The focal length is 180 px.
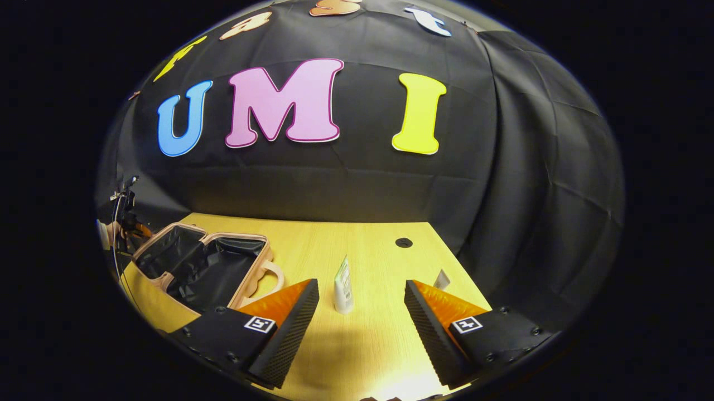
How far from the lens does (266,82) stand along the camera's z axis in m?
0.346

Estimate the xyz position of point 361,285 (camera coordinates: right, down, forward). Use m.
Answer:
(0.010, 0.206, 0.367)

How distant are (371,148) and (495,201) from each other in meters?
0.534

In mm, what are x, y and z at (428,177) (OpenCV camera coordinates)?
(237, -105, 557)

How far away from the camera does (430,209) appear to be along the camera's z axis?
62.6 centimetres

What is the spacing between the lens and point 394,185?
1.856 feet

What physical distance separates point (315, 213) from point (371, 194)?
0.210 m

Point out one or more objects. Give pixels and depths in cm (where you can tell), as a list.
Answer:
- open suitcase (201, 262)
- yellow wooden table (362, 345)
- smaller white product (442, 278): 25.5 cm
- white skin care tube (342, 289): 23.9 cm

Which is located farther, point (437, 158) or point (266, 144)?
point (437, 158)

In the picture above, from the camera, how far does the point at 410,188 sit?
57.5cm

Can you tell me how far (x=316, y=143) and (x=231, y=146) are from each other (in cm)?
28.7

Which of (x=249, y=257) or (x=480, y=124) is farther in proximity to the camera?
(x=480, y=124)

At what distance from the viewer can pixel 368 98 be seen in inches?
16.35

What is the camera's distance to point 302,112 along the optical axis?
413 mm

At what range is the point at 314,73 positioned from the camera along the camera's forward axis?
354 mm

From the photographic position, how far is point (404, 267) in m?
0.427

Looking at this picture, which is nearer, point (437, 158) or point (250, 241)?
point (250, 241)

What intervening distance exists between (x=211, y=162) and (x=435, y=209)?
2.782ft
